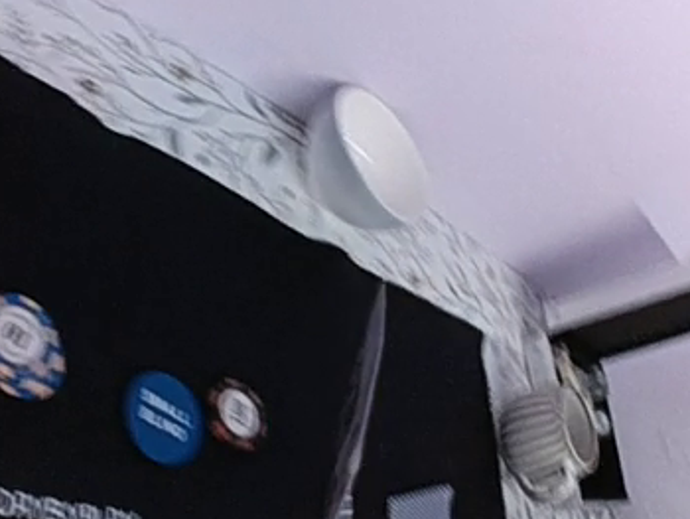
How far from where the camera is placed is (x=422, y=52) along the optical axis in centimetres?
50.8

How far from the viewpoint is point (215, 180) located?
1.438ft

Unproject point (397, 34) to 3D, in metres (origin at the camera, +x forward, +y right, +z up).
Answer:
(0.490, 0.041, 0.170)

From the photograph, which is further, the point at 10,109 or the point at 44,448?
the point at 10,109

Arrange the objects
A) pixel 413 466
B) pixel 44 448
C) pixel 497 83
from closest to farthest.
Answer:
pixel 44 448, pixel 413 466, pixel 497 83

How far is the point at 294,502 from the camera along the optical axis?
0.386 meters

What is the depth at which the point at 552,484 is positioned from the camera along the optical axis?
0.573 m

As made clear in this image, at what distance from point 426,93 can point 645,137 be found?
0.252 meters

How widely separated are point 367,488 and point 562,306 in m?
0.408

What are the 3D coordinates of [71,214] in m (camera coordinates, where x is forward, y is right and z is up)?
(0.335, -0.144, 0.023)

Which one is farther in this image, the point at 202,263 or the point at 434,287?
the point at 434,287

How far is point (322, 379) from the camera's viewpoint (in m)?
0.452

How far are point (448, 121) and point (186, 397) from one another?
0.356m

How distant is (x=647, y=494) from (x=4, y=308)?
907mm

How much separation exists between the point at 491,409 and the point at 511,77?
12.44 inches

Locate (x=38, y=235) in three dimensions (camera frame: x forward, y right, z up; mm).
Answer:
(312, -153, 11)

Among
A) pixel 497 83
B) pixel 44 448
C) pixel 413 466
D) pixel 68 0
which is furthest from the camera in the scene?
pixel 497 83

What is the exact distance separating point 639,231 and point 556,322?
0.569 feet

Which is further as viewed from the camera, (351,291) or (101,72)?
(351,291)

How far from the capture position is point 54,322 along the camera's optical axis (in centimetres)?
30.3

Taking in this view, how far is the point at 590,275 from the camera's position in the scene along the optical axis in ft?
2.937

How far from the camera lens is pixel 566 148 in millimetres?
640

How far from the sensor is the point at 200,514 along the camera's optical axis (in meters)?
0.327
